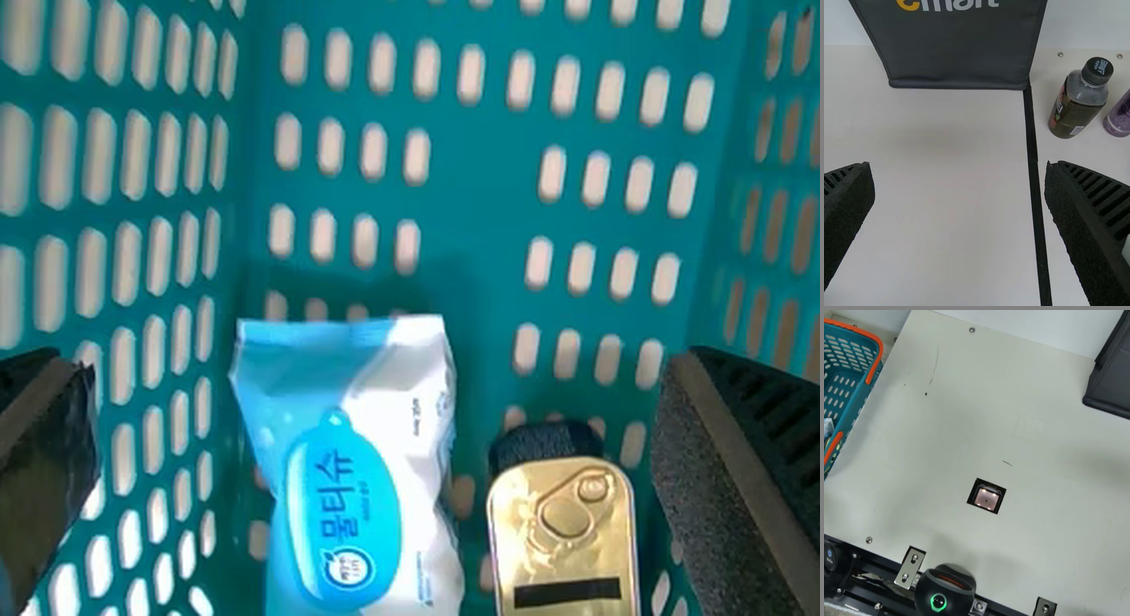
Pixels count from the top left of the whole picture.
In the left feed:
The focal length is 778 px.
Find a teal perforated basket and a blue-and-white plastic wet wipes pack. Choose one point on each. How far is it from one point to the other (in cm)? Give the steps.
Teal perforated basket: pixel (473, 262), depth ~ 32.8 cm
Blue-and-white plastic wet wipes pack: pixel (352, 600), depth ~ 30.4 cm
Offset in the image plane ~ 14.2 cm
Depth offset = 32.8 - 30.4 = 2.4 cm
Total distance = sqrt(offset in the image plane**2 + depth offset**2) = sqrt(14.2**2 + 2.4**2) = 14.4 cm
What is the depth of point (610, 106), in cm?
31.1
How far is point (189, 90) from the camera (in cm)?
26.3
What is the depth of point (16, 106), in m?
0.183
